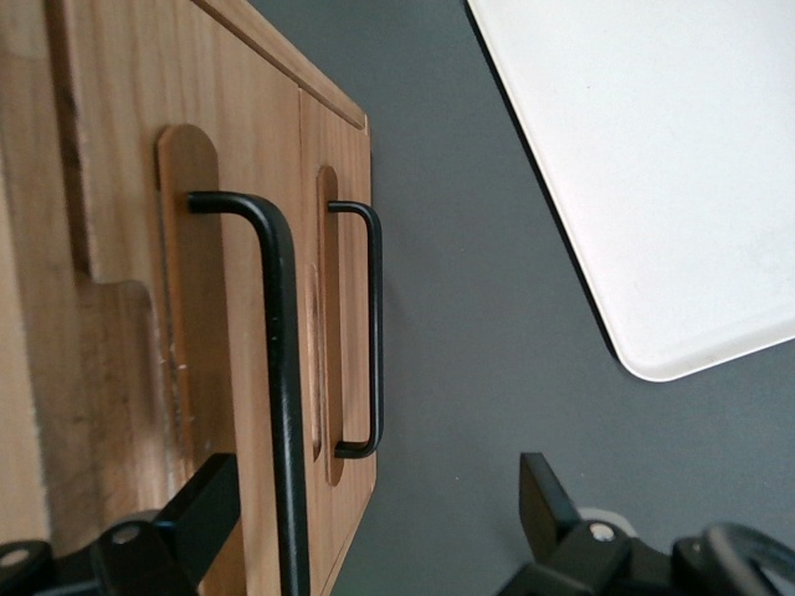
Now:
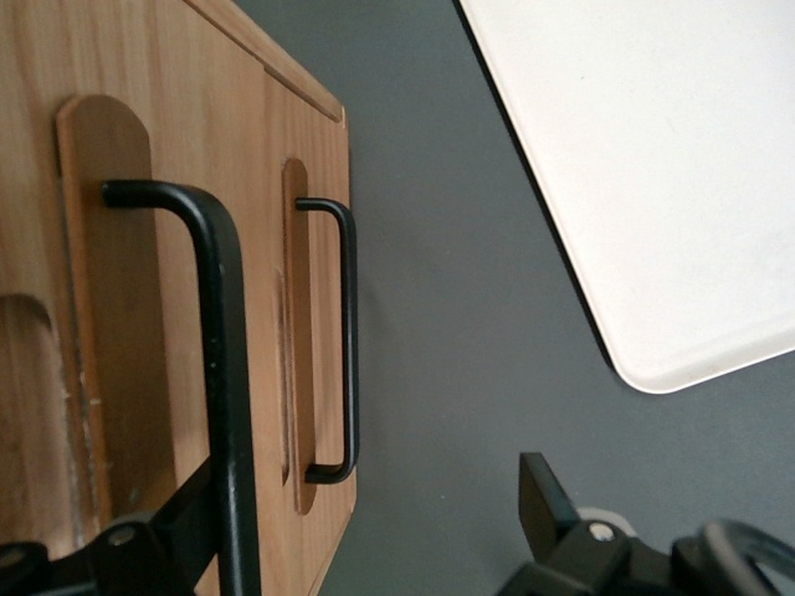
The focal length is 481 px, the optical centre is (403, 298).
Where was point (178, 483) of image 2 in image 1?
[237, 441]
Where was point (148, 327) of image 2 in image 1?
[216, 310]
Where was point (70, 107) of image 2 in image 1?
[166, 135]
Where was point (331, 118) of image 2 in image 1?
[355, 126]
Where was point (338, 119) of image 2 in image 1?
[361, 127]
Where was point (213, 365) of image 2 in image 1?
[274, 338]
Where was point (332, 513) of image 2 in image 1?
[356, 489]
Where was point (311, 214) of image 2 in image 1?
[340, 215]
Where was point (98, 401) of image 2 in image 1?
[184, 366]
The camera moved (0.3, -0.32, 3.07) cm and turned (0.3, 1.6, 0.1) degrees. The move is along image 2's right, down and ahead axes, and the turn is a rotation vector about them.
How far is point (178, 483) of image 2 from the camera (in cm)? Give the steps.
Match in image 1: (237, 441)
Lens distortion: small
Without the rotation = (237, 441) rotated by (-0.3, -1.6, -0.1) degrees = (222, 446)
Parallax in x = 222 - 178 = 44 px
Pixels from centre = 222 - 403 = -181 px
Depth = (focal length × move right - pixels from centre × move ahead) / parallax = (481 × 0.3 - (-181) × 3.07) / 44 = (144.3 - (-555.67)) / 44 = 699.97 / 44 = 15.9 cm
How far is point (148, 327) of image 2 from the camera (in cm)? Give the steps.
Match in image 1: (216, 310)
Lens distortion: small
Without the rotation = (216, 310) rotated by (-0.3, -1.6, -0.1) degrees = (200, 313)
Parallax in x = 200 - 148 = 52 px
Pixels from centre = 200 - 403 = -203 px
Depth = (focal length × move right - pixels from centre × move ahead) / parallax = (481 × 0.3 - (-203) × 3.07) / 52 = (144.3 - (-623.21)) / 52 = 767.51 / 52 = 14.8 cm
